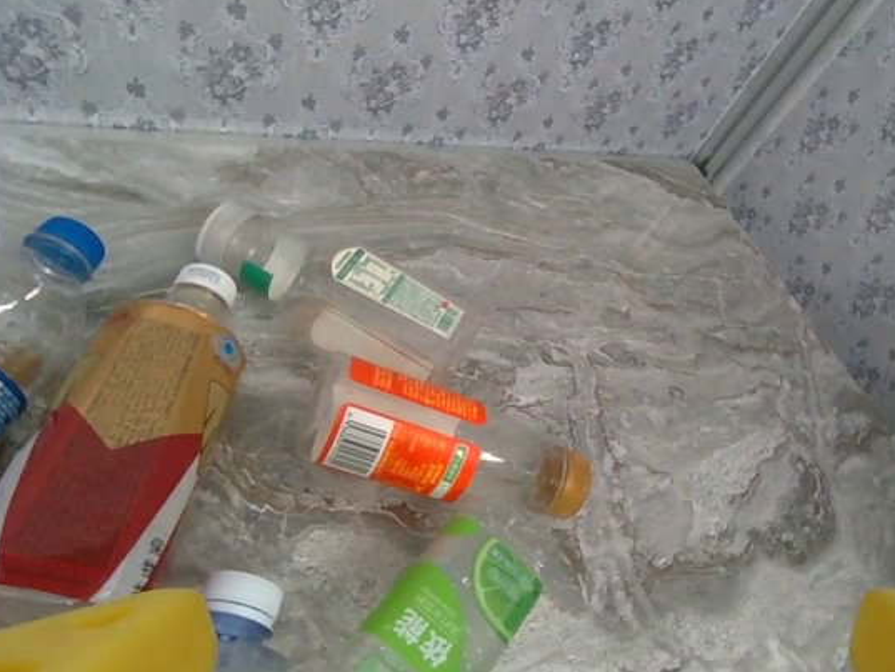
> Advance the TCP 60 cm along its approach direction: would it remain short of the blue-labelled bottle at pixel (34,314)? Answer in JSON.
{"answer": false}
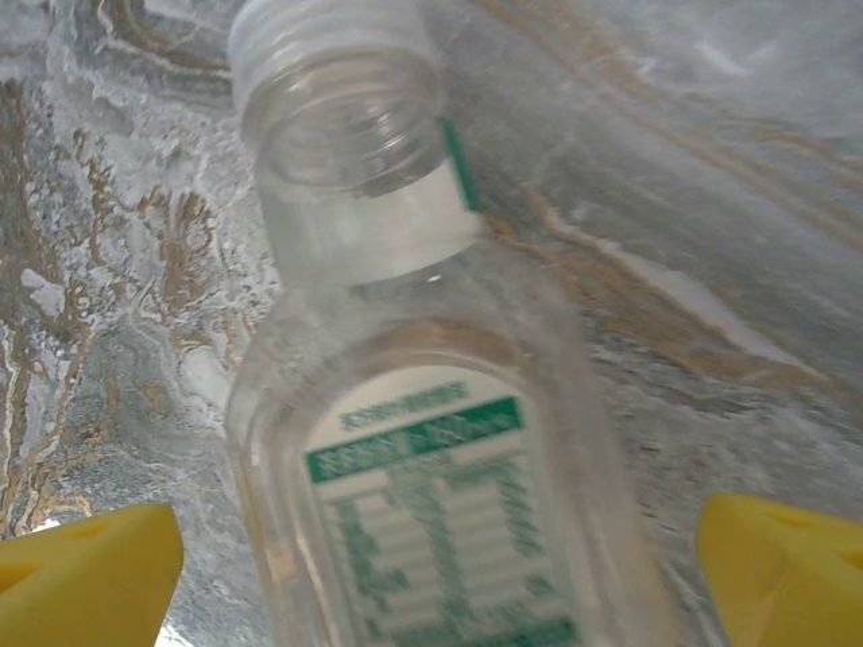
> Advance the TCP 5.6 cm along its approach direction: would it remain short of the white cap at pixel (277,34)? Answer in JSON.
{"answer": false}
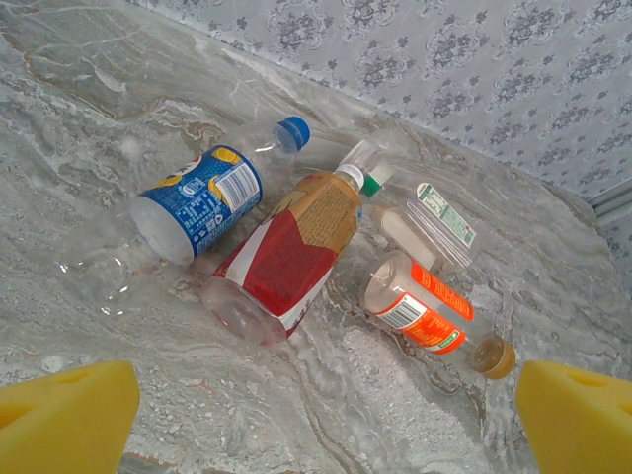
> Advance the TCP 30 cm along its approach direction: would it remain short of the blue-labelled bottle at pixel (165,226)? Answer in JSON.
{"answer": false}
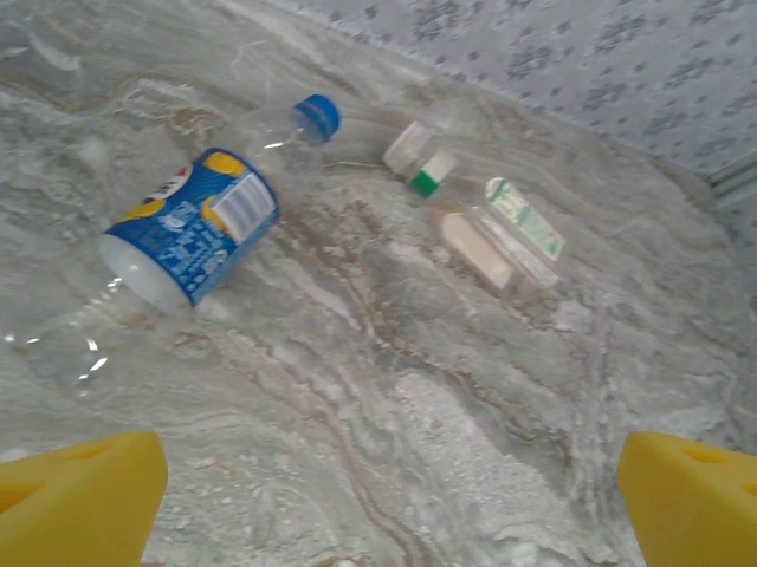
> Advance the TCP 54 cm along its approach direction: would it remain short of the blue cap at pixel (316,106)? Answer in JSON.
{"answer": false}
